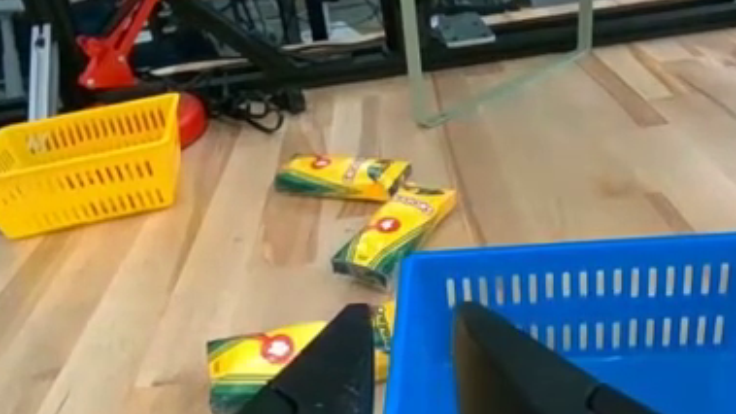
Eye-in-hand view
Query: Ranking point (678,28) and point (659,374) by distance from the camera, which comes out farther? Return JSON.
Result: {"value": "point (678,28)"}
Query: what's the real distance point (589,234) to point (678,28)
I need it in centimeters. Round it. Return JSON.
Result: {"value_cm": 39}
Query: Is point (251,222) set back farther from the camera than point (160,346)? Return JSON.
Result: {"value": true}
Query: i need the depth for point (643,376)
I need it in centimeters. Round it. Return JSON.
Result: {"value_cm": 27}
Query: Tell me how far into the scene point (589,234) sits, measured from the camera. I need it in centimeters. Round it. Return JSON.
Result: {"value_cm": 37}
